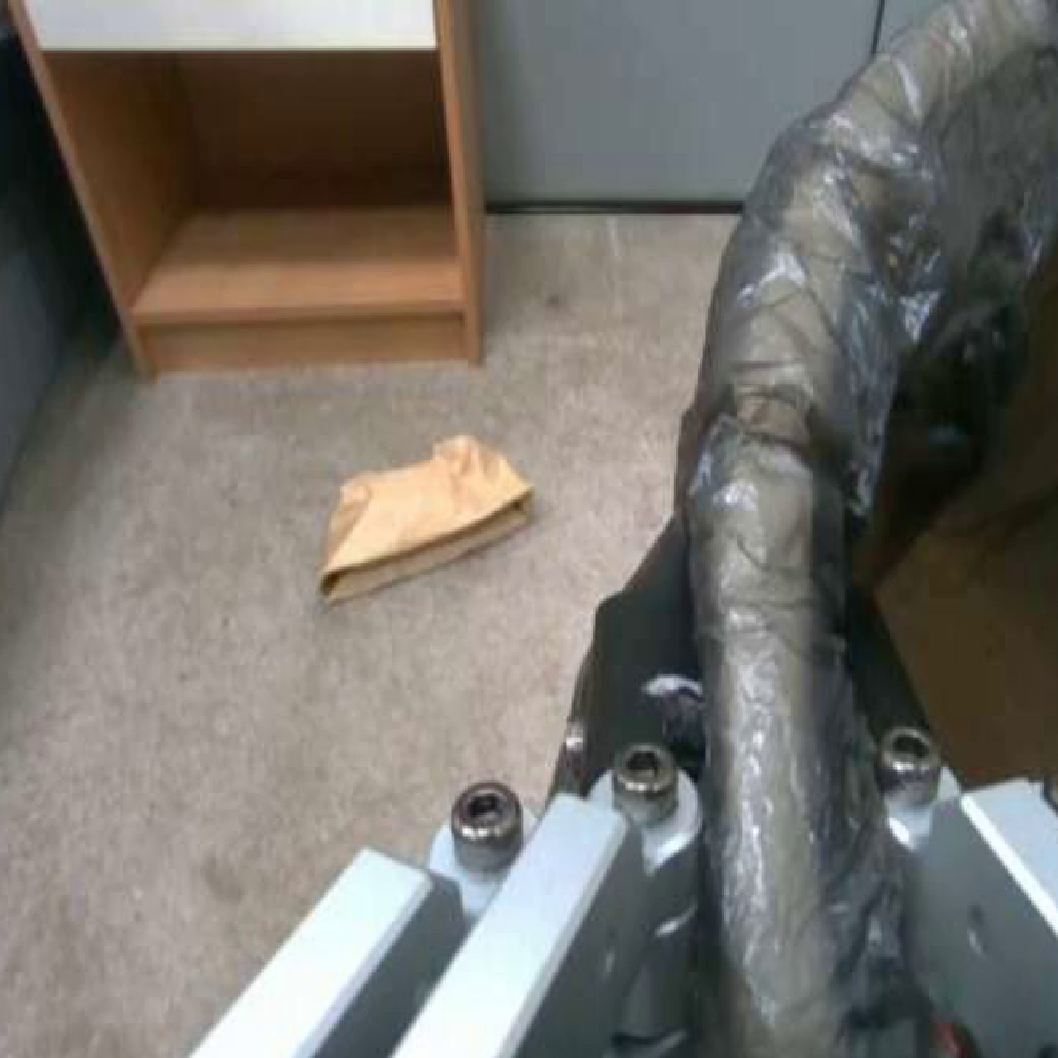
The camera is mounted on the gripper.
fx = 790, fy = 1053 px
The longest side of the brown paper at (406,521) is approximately 18 cm.
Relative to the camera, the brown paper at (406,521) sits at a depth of 71 cm.
